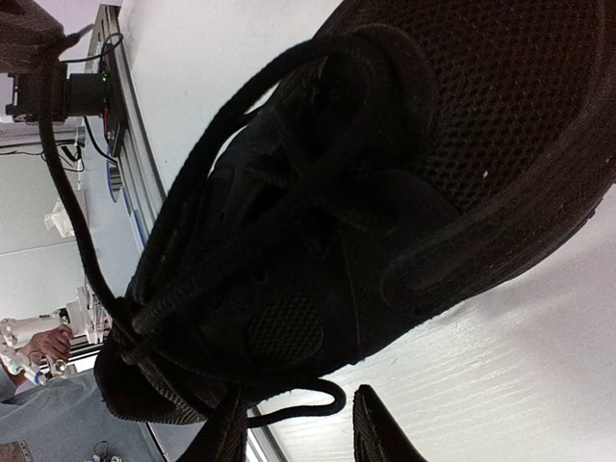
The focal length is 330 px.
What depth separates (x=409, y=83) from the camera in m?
0.052

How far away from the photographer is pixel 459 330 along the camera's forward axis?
0.397ft

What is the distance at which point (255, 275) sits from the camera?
76 mm

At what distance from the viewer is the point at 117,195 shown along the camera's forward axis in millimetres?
419

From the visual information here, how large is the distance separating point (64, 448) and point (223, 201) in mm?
975

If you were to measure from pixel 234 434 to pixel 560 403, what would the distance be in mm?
120

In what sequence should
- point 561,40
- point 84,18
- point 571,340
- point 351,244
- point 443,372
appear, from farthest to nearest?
1. point 84,18
2. point 443,372
3. point 571,340
4. point 351,244
5. point 561,40

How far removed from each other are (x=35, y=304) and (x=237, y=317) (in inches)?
96.62

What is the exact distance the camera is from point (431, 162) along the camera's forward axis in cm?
5.3

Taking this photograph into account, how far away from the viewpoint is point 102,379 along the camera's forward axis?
139mm

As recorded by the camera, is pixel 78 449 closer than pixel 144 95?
No

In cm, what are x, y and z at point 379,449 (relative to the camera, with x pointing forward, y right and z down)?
(6.0, 1.7, 4.7)

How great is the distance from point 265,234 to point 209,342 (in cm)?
3.9

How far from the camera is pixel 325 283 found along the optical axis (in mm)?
71

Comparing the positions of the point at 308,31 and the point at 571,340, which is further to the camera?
the point at 308,31

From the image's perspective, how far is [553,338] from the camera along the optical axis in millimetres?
92

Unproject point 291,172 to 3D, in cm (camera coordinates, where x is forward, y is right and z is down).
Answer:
(7.2, -0.2, -1.3)

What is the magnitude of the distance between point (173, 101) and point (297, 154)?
0.264 m

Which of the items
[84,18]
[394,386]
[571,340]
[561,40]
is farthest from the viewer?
[84,18]

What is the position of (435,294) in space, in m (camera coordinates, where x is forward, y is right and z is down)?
(0.066, 0.029, 0.013)

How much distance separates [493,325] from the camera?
11.0 cm

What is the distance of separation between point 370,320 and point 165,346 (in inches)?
2.18

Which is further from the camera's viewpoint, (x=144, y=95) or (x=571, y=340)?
(x=144, y=95)
